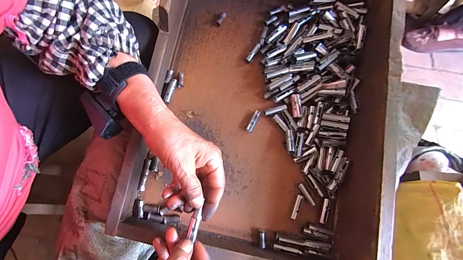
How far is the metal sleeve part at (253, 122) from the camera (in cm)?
37.4
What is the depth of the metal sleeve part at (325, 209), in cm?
34.3
